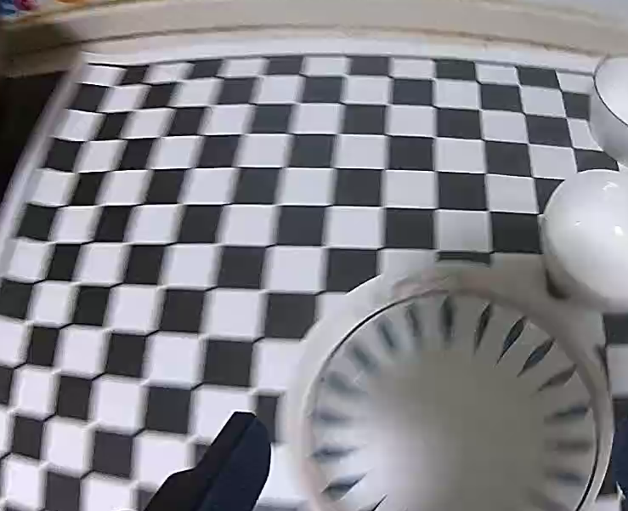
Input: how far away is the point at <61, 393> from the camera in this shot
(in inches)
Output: 14.8
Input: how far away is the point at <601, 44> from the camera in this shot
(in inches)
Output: 18.7
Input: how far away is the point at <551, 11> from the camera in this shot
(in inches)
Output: 18.3
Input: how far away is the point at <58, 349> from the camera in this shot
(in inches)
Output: 15.5
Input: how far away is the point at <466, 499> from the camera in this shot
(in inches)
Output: 11.3
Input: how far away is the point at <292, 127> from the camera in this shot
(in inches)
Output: 18.5
